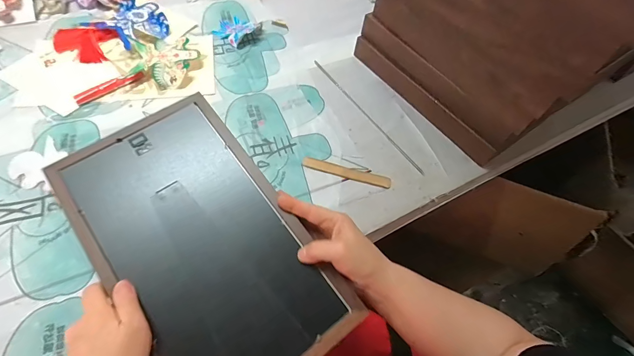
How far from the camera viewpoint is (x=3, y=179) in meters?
0.48

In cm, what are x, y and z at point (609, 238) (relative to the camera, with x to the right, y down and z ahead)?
(83.8, 17.4, 95.0)

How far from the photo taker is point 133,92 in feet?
1.96

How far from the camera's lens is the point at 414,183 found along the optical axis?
0.55 m

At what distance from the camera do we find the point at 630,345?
1066mm

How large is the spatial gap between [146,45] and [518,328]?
74.9 cm

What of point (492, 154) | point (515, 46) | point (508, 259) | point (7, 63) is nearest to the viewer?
point (515, 46)

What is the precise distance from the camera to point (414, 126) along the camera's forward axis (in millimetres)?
609

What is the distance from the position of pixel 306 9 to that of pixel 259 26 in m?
0.14

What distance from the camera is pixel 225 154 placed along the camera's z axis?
0.41m

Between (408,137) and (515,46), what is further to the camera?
(408,137)

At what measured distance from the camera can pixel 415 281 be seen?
37.4 centimetres

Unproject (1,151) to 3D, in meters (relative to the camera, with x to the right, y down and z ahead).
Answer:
(-0.480, -0.040, 0.504)

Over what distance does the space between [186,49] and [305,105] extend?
0.26 meters

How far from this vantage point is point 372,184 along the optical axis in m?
0.54

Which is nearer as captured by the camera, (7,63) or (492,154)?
(492,154)

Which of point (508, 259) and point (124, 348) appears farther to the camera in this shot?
point (508, 259)

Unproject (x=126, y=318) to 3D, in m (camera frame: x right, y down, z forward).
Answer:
(-0.174, 0.129, 0.304)

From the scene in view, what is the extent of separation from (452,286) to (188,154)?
108.4cm

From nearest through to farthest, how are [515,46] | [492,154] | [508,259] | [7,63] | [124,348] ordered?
[124,348] < [515,46] < [492,154] < [7,63] < [508,259]

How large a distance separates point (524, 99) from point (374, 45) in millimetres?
304

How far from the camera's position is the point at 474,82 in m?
0.52

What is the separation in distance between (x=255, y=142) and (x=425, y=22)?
0.34 meters
